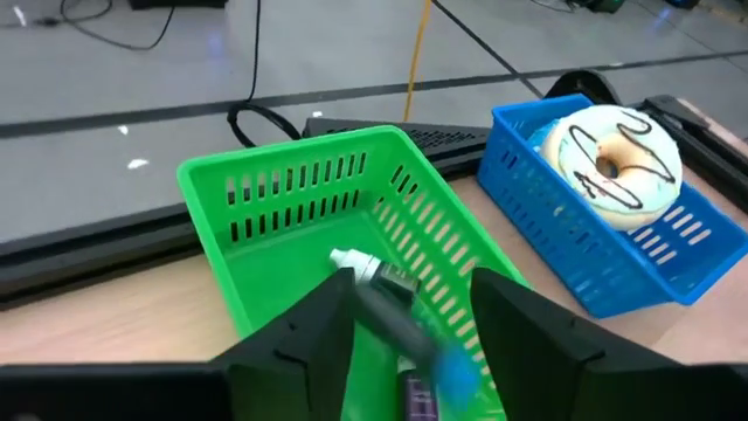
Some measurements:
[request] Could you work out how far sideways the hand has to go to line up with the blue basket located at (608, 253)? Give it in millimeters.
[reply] Right 116 mm.
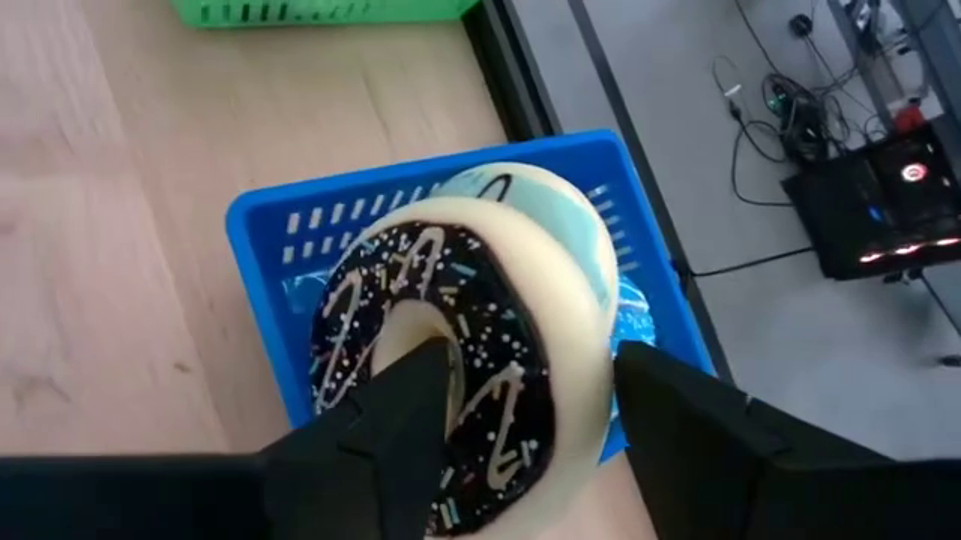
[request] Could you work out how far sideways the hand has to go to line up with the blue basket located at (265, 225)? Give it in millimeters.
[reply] Left 75 mm.
